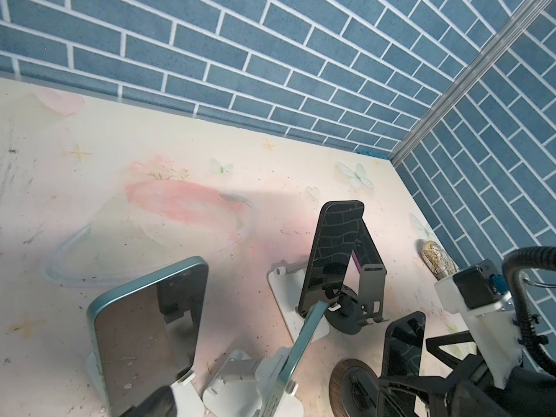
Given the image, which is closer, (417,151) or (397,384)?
(397,384)

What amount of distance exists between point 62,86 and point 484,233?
3.126 ft

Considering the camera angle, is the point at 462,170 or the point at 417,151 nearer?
the point at 462,170

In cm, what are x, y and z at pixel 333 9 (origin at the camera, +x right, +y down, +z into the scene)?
(10.5, -33.0, 52.7)

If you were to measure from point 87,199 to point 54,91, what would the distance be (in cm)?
18.7

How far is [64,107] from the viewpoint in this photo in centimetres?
45.9

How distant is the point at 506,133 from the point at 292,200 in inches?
23.25

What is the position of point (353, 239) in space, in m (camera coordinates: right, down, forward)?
(0.099, 0.040, 0.353)

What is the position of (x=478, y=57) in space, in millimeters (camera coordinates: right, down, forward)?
(531, -369, 711)

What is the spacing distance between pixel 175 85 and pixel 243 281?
0.36 m

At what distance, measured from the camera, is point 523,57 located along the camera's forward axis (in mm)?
645

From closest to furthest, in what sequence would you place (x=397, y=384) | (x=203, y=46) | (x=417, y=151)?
(x=397, y=384)
(x=203, y=46)
(x=417, y=151)

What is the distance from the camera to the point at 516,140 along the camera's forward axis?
2.133 feet

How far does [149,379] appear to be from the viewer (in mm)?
235

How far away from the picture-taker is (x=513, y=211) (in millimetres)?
648

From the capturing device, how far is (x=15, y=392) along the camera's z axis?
0.834 feet

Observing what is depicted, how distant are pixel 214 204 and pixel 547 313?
30.97 inches

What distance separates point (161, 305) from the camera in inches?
7.52

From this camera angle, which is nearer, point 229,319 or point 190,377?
point 190,377

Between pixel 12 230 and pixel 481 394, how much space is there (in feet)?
1.40

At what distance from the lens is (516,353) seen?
0.18m

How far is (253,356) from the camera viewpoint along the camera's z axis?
34.8 cm

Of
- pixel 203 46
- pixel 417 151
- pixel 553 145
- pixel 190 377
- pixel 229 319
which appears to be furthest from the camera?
pixel 417 151
